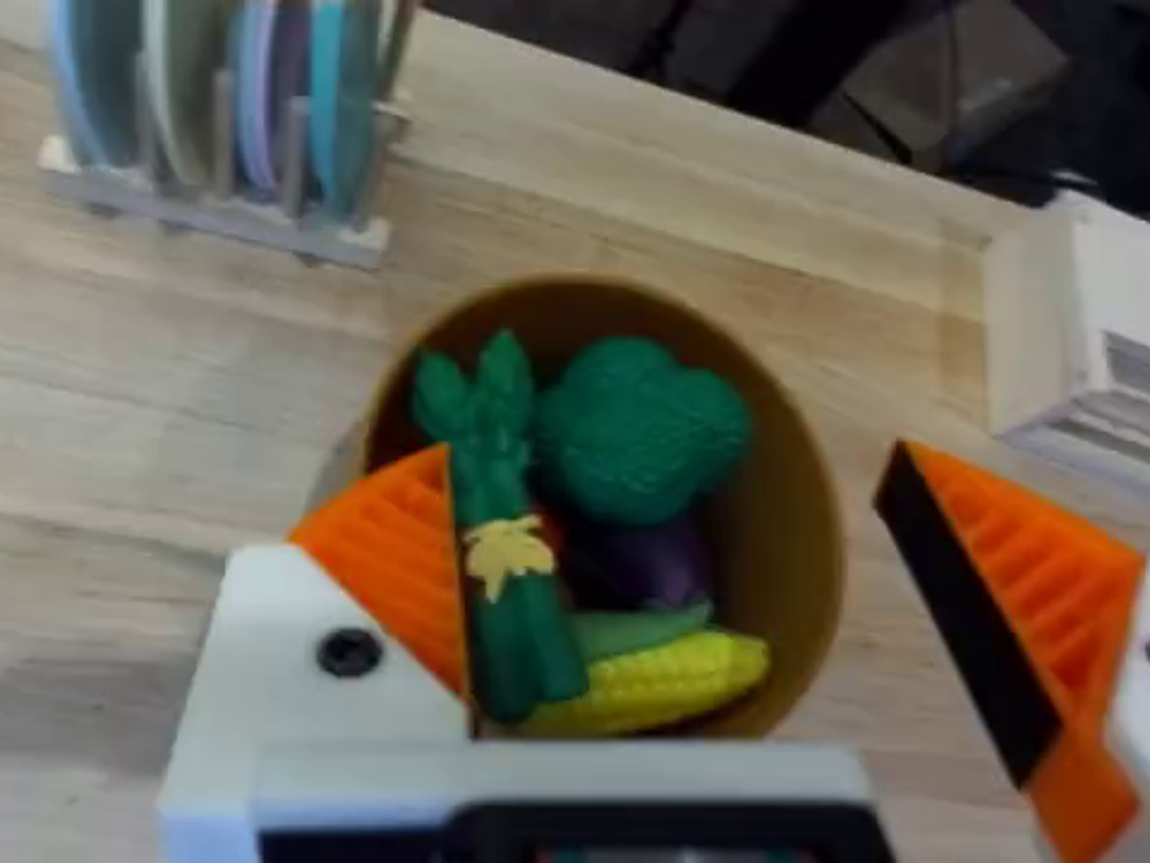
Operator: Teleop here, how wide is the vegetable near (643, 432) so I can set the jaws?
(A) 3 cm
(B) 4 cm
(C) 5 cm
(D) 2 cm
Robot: C
